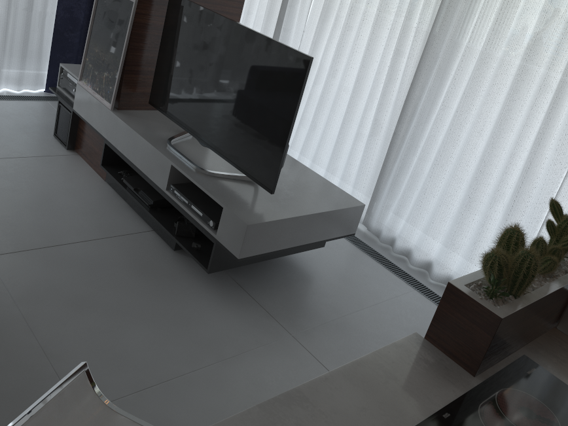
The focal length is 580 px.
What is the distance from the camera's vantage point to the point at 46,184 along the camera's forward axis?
3.54 metres

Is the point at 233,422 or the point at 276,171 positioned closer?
the point at 233,422

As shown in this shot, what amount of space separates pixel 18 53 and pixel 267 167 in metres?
2.95

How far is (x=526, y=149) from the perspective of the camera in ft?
10.7

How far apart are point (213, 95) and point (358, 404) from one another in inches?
80.5

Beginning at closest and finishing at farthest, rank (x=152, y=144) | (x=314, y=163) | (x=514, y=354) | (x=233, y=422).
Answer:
(x=233, y=422) → (x=514, y=354) → (x=152, y=144) → (x=314, y=163)

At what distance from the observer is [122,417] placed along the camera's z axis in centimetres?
139

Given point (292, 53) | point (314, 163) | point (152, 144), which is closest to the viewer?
point (292, 53)

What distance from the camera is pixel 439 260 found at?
3.72m

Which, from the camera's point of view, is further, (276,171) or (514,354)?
(276,171)

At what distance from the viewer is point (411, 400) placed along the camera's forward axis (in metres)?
1.53

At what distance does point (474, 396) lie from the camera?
5.26 ft

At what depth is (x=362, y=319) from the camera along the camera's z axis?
10.5ft

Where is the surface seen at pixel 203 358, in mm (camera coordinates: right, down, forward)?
(-351, 629, 2581)

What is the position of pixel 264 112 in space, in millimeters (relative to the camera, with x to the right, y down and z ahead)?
(-98, -493, 2818)

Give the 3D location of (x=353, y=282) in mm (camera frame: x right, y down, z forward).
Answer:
(410, 408, 3506)

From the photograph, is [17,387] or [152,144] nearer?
[17,387]

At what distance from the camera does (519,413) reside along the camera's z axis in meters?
1.60

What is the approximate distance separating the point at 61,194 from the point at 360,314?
1.90 m

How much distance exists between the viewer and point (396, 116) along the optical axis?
12.7ft

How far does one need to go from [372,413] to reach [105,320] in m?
1.54

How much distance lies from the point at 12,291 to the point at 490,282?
2.03m

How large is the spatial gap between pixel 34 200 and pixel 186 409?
1697mm
